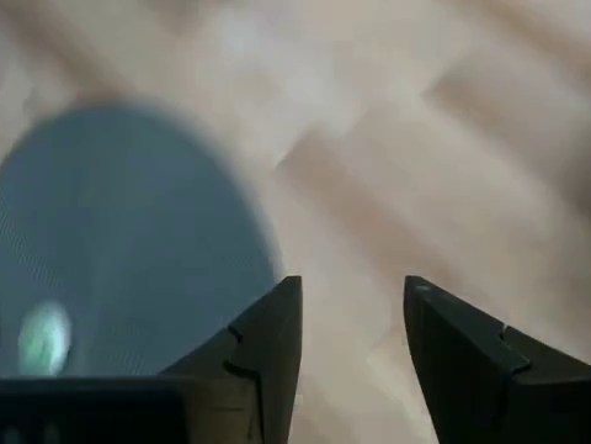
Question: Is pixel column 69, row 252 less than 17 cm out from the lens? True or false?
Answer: False.

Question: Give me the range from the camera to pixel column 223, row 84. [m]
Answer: Looks like 0.27 m.

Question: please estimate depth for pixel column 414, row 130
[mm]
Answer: Approximately 213 mm.

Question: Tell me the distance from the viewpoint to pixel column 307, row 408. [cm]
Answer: Roughly 24 cm from the viewpoint.

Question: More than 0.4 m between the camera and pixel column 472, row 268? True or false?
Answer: False.

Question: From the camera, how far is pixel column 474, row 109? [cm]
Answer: 20 cm or so.

